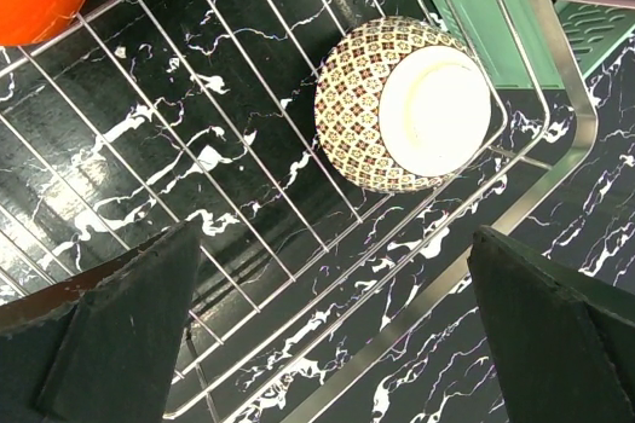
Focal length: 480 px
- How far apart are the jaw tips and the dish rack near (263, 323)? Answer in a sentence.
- The dish rack sits 0.211 m from the gripper's fingertips.
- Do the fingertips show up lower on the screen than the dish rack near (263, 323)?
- No.
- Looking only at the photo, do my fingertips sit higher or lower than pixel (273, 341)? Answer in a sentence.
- In the photo, the fingertips appear higher than pixel (273, 341).
